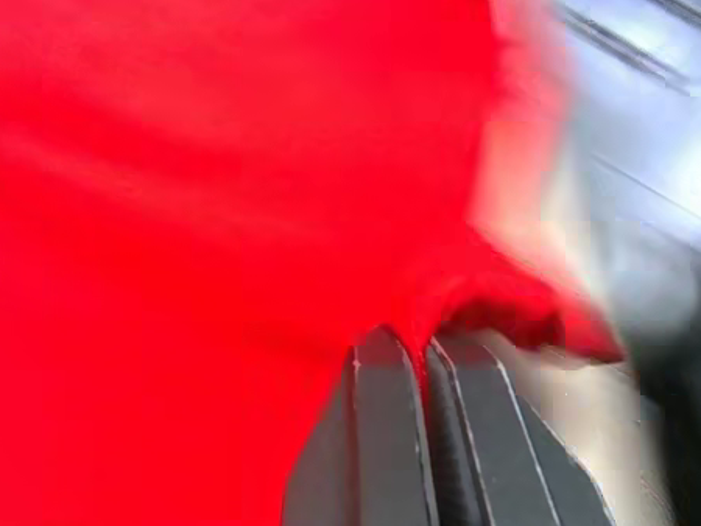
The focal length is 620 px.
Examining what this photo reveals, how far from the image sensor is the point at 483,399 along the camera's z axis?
0.071 metres

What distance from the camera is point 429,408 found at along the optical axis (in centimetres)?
7.4

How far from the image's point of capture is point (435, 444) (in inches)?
2.72

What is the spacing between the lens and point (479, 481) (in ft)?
0.202

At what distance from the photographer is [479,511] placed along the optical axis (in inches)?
2.38

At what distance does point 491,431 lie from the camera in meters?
0.066

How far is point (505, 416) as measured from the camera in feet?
0.225

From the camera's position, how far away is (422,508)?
6.1 centimetres
